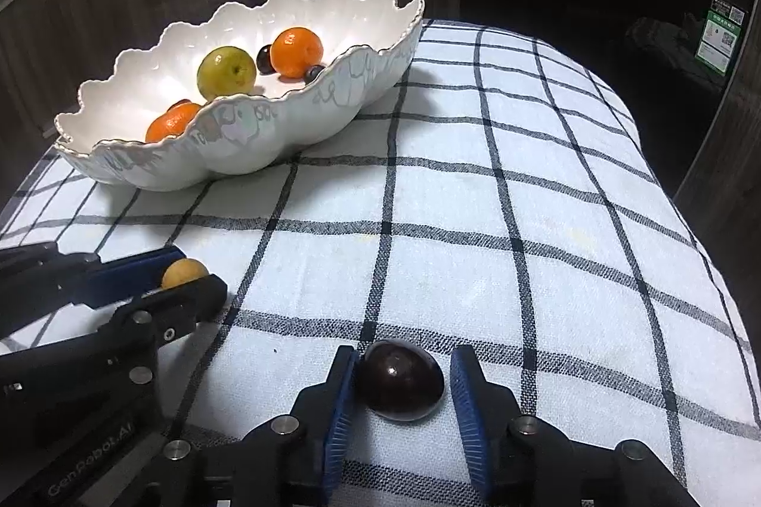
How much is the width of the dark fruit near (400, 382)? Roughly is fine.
3 centimeters
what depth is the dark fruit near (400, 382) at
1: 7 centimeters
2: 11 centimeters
2
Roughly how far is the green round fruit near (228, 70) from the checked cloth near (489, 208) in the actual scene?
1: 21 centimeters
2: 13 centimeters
1
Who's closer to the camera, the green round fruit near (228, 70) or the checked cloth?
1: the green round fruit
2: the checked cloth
2
